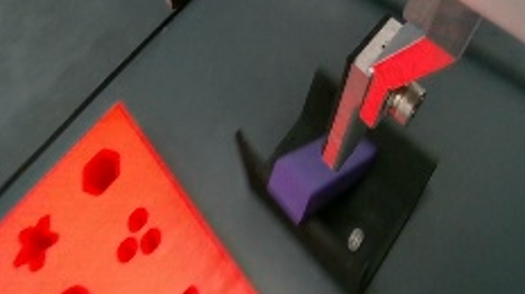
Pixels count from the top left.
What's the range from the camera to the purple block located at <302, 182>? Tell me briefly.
I'd say 24.6 centimeters.
